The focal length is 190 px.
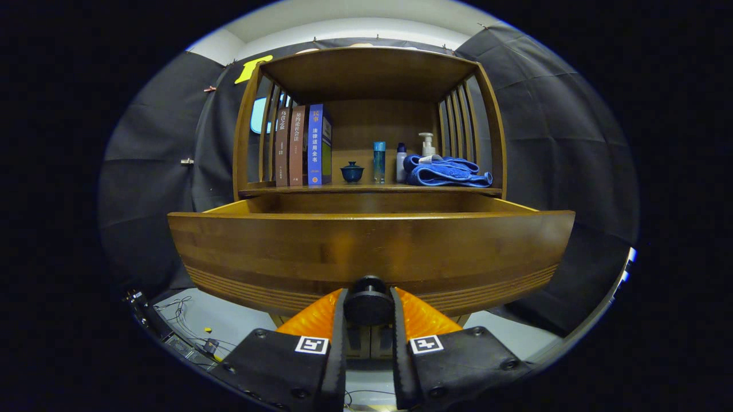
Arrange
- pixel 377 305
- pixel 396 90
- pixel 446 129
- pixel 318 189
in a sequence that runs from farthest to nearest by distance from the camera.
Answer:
1. pixel 446 129
2. pixel 396 90
3. pixel 318 189
4. pixel 377 305

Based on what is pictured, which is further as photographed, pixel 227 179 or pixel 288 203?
pixel 227 179

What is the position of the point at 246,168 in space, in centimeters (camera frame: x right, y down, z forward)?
(-26.6, -11.0, 32.6)

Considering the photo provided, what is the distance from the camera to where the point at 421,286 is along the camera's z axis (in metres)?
0.144

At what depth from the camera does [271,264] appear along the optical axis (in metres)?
0.140

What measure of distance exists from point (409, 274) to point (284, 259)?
10.4 centimetres

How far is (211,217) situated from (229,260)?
5.1cm

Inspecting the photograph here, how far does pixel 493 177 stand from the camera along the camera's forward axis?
0.328 m

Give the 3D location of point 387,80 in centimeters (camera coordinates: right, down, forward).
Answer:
(4.9, -46.2, 42.6)

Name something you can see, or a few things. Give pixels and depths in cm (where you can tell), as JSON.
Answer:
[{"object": "folded blue towel", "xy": [446, 171], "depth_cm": 34.8}, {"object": "pump bottle", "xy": [426, 144], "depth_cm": 53.9}, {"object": "white bottle", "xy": [401, 163]}, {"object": "small dark lidded cup", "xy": [352, 171], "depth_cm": 52.8}, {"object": "wooden drawer", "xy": [373, 246], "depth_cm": 13.7}]

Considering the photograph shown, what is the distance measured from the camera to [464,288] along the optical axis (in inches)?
5.70

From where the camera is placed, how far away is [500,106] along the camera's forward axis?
0.667m

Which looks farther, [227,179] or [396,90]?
[227,179]

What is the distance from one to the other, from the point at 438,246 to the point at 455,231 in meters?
0.019

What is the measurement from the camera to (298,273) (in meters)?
0.142

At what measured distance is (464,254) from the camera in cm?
13.8

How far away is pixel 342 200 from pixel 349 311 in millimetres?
254

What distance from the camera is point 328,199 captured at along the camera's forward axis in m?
0.336
